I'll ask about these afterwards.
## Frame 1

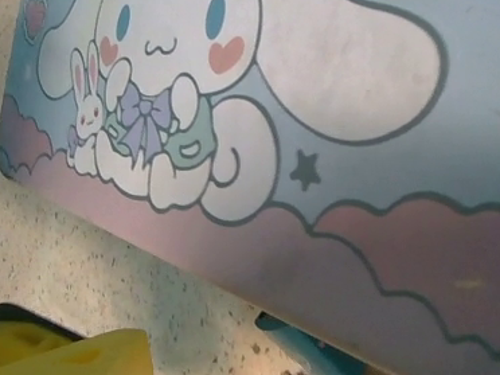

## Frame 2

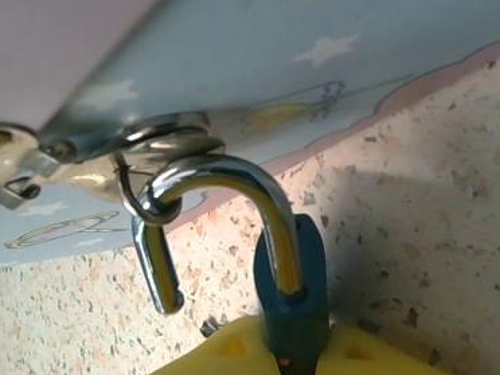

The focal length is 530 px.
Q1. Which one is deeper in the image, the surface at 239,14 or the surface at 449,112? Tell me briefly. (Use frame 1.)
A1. The surface at 239,14 is further away.

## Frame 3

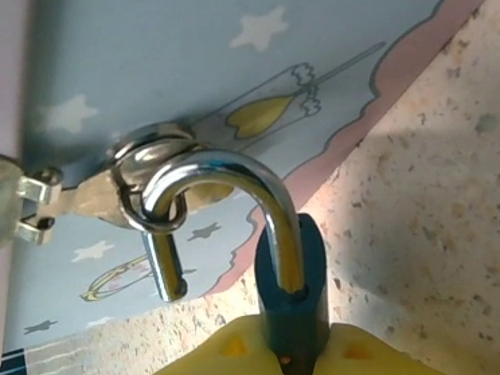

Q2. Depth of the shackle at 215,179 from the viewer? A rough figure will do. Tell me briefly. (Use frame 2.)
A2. The shackle at 215,179 sits about 3 inches away.

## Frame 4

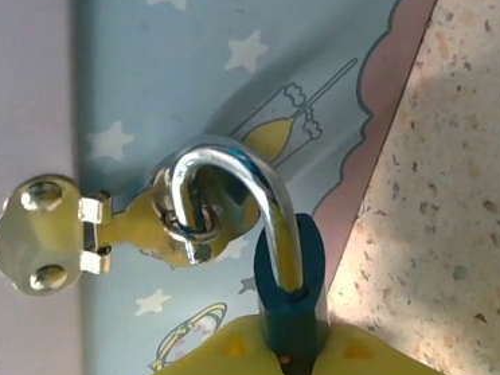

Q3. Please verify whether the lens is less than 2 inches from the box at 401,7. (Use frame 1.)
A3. No.

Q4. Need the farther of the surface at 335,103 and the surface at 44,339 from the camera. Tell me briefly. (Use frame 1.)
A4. The surface at 44,339 is deeper.

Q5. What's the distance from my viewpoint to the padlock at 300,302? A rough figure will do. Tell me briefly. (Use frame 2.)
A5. It's about 3 inches away.

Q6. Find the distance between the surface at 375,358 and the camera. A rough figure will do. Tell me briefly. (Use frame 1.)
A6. Approximately 3 inches.

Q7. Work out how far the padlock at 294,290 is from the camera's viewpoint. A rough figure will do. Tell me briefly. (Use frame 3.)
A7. The camera is 3 inches from the padlock at 294,290.

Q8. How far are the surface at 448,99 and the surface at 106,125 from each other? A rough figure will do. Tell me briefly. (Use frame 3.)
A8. About 2 inches apart.

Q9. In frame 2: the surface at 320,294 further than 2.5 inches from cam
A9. Yes.

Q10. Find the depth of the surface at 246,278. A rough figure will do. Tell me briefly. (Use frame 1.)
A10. Looks like 3 inches.

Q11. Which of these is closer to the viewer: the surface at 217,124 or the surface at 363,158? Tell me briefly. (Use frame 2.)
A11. The closer one is the surface at 217,124.

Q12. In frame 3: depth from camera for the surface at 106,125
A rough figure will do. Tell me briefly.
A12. About 3 inches.

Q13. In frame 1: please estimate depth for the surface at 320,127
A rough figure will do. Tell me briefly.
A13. Looks like 3 inches.

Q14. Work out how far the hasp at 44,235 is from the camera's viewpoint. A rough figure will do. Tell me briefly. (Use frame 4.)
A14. Around 3 inches.

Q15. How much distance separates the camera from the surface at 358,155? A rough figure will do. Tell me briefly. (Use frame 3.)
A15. Looks like 4 inches.

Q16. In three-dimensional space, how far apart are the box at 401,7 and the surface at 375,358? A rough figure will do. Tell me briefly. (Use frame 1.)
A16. 2 inches or so.

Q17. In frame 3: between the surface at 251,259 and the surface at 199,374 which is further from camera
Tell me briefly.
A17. I think the surface at 251,259.

